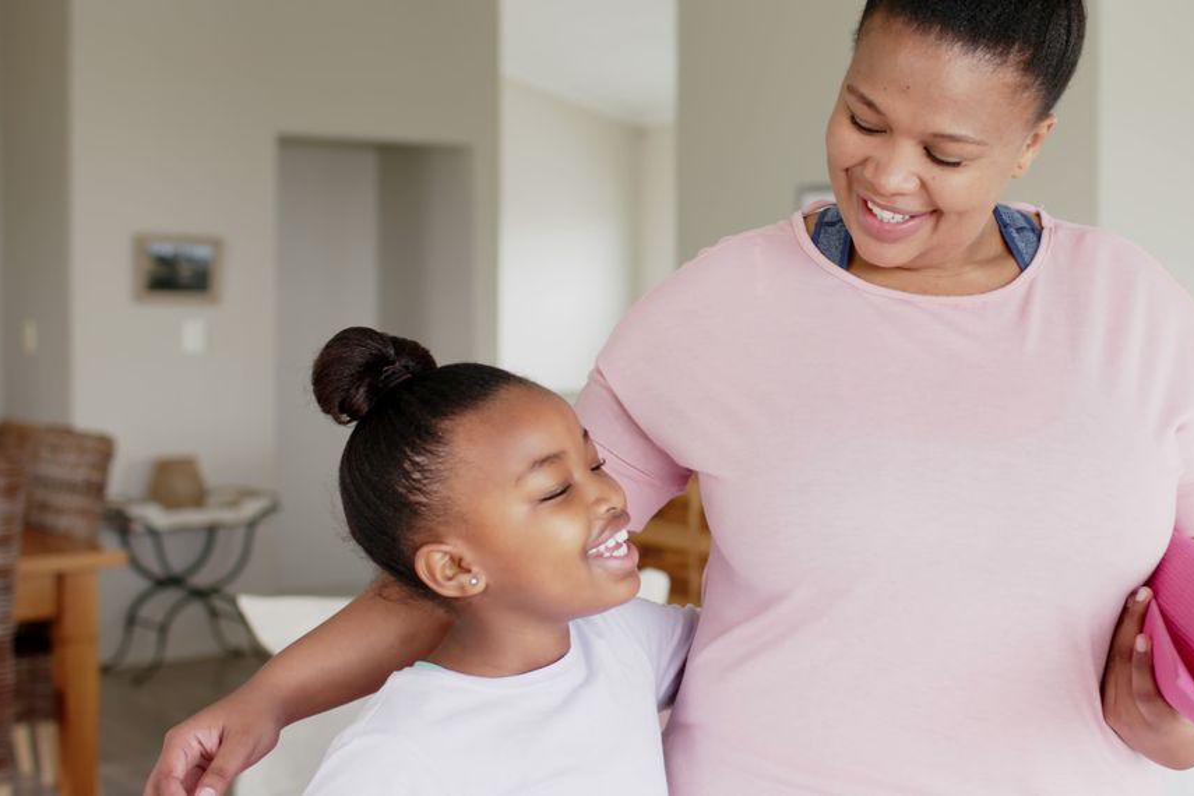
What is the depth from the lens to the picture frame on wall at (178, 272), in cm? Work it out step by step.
Edge pixels: (134, 267), (220, 267)
Real size across the view ≈ 31.5 cm
Apparent size = 220 - 134 = 86 px
Focal length ≈ 1620 px
Distance from the camera = focal length * real size / apparent size = 1620 * 31.5 / 86 = 593.4 cm
